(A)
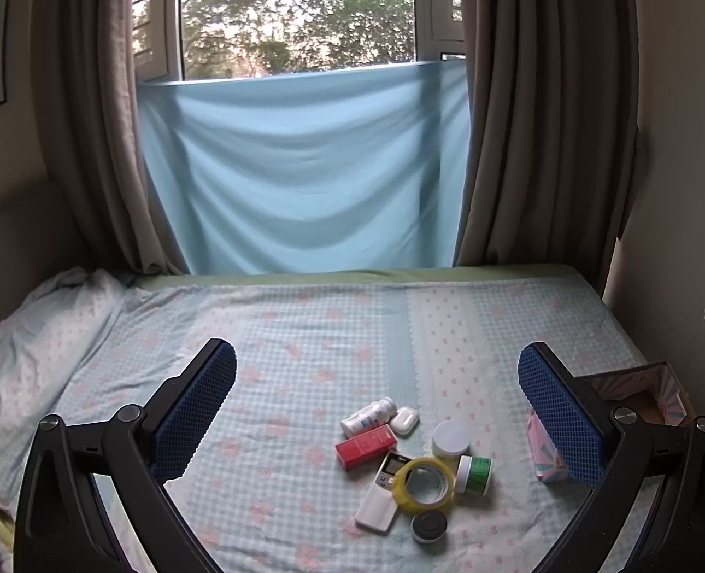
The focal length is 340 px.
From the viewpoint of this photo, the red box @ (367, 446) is 0.55 m away.
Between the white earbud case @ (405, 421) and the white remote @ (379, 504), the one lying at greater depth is the white earbud case.
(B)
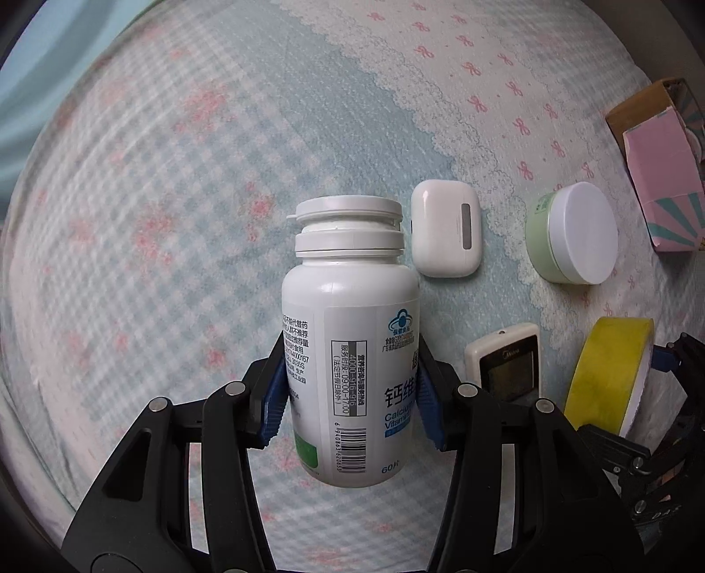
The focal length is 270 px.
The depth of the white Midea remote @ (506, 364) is 0.15 m.
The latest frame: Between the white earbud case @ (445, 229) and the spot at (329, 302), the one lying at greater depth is the white earbud case @ (445, 229).
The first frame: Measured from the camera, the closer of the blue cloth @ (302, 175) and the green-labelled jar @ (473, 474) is the green-labelled jar.
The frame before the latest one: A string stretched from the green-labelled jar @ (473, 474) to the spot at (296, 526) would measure 0.30 m.
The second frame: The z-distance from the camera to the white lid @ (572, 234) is 0.12 m.
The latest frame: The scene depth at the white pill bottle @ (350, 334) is 0.07 m.
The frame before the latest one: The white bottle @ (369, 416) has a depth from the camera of 0.60 m.
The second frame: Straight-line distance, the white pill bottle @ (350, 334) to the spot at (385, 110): 0.15 m.
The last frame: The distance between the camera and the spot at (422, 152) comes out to 0.16 m.
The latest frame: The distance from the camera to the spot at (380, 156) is 0.16 m.
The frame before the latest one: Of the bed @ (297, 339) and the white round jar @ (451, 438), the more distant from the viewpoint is the bed.
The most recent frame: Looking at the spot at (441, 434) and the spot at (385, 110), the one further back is the spot at (385, 110).
